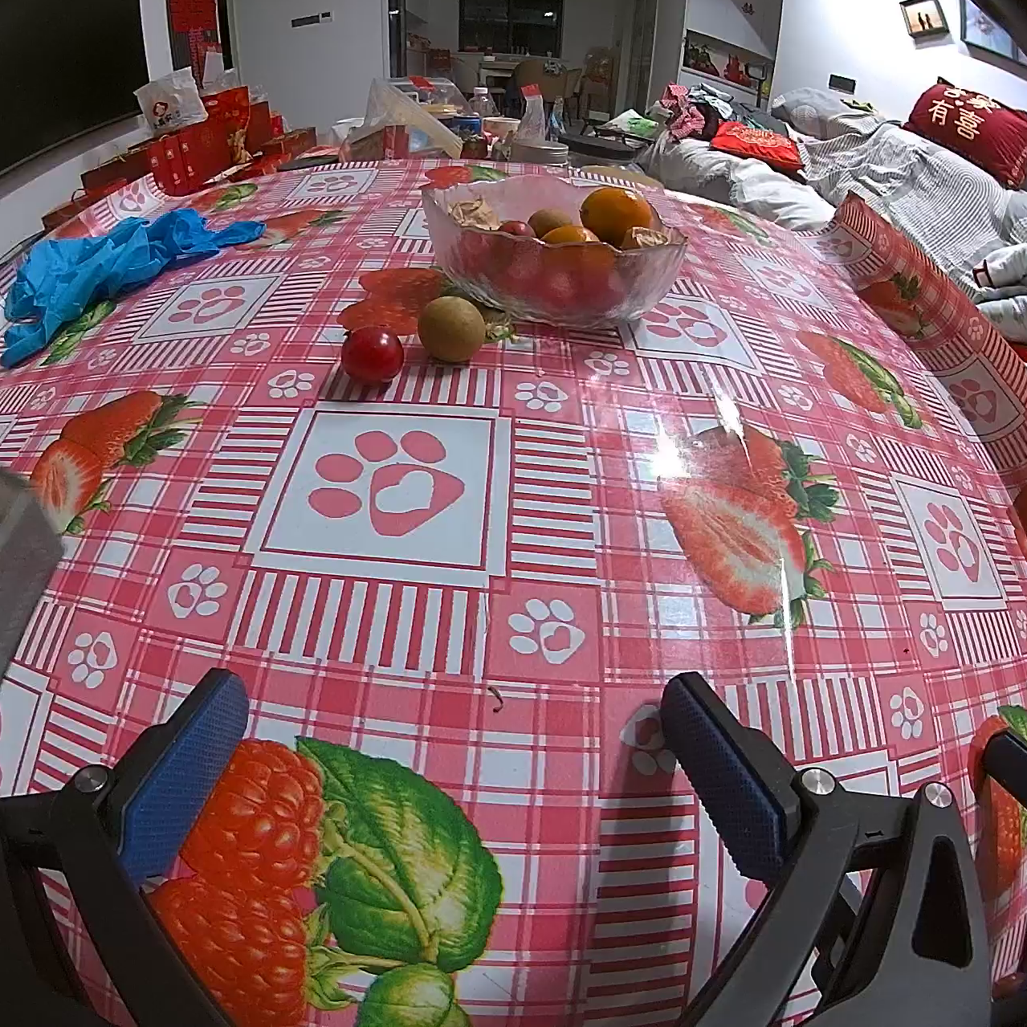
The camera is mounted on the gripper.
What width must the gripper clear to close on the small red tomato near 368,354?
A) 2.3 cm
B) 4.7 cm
A)
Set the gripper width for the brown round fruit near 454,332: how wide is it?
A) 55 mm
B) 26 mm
B)
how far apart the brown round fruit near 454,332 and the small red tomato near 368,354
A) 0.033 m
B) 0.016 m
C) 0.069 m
A)
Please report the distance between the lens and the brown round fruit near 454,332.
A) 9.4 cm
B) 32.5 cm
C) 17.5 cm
C)
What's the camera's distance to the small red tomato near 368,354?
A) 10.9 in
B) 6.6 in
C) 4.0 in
B)
